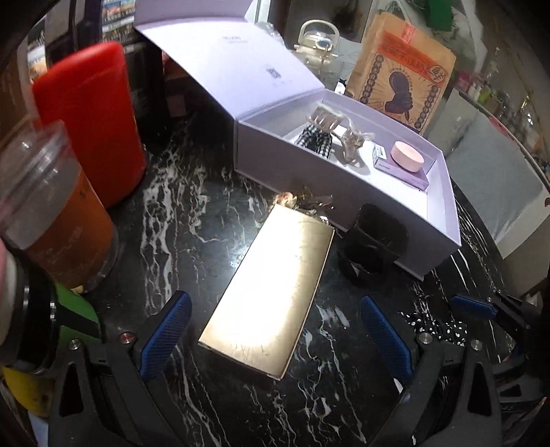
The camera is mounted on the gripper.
is the spot at column 118, row 201 further away than 7 cm from cam Answer: Yes
How far would I have to move to get from the spot at column 122, row 272 to the spot at column 438, row 157 in a straight line (cm)? Number only. Answer: 42.5
Please give distance of the spot at column 435, row 243 from the spot at column 118, row 193. Answer in cm. Number only. Answer: 28.6
Which is the closer of the two, the spot at column 122, row 272 or the spot at column 118, row 193? Answer: spot at column 122, row 272
